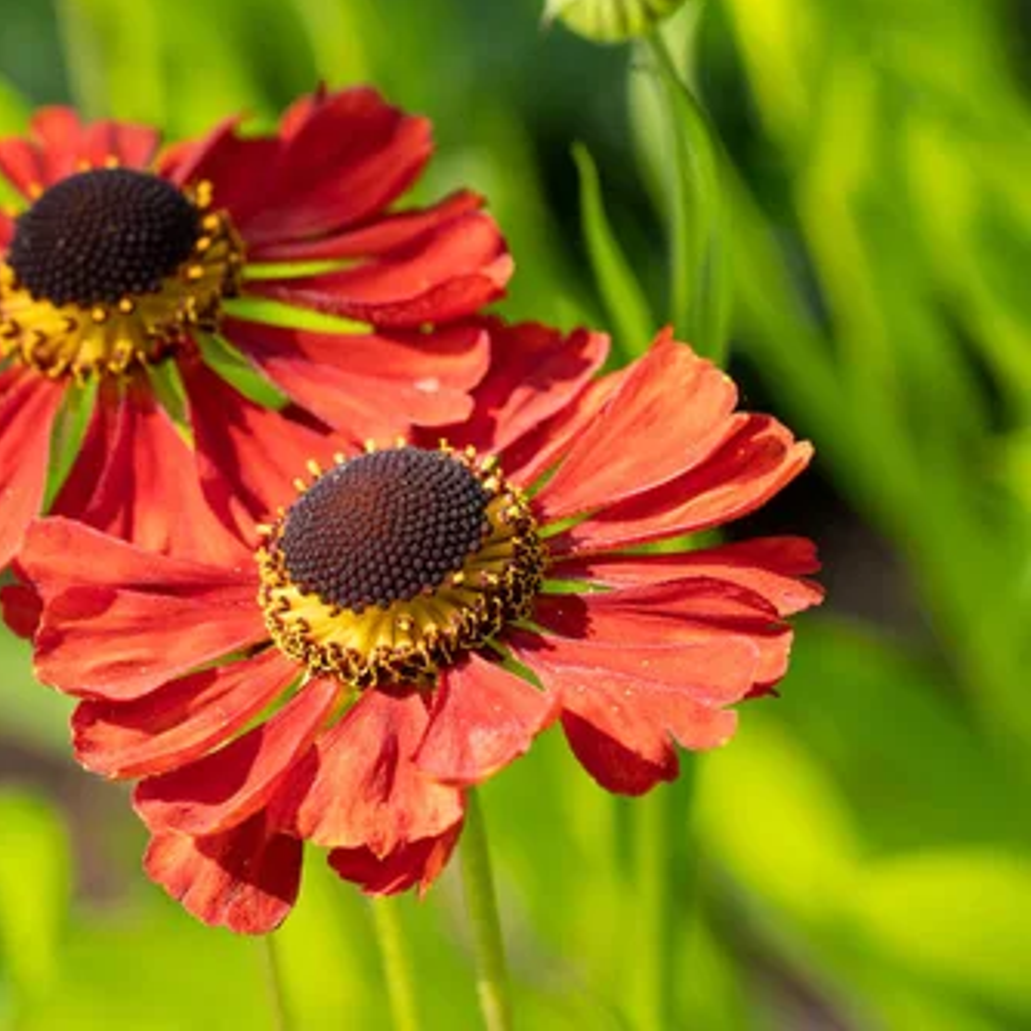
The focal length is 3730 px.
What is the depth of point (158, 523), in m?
0.280
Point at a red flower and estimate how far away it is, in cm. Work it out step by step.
Position in the image: (418, 615)
Edge pixels: (78, 739), (807, 455)
Apparent size = √((807 − 78)² + (739 − 455)²) = 782 px
Physical size ≈ 5.5 cm
Distance from the camera = focal length × physical size / apparent size = 3730 × 5.5 / 782 = 26.2 cm
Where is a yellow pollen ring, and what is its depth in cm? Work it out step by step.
Position in the image: (421, 615)
Edge pixels: (279, 646), (544, 554)
Apparent size = √((544 − 279)² + (646 − 554)²) = 281 px
Physical size ≈ 2.0 cm
Distance from the camera = focal length × physical size / apparent size = 3730 × 2.0 / 281 = 26.5 cm
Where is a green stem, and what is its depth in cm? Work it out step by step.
Position in the image: (677, 186)
Edge pixels: (659, 29), (686, 328)
Apparent size = √((686 − 659)² + (328 − 29)²) = 300 px
Physical size ≈ 2.3 cm
Distance from the camera = focal length × physical size / apparent size = 3730 × 2.3 / 300 = 28.6 cm
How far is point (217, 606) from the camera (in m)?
0.269
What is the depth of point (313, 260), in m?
0.302
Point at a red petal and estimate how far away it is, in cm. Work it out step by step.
Position in the image: (714, 563)
Edge pixels: (550, 566), (816, 569)
Apparent size = √((816 − 550)² + (569 − 566)²) = 266 px
Physical size ≈ 1.8 cm
Distance from the camera = focal length × physical size / apparent size = 3730 × 1.8 / 266 = 25.2 cm
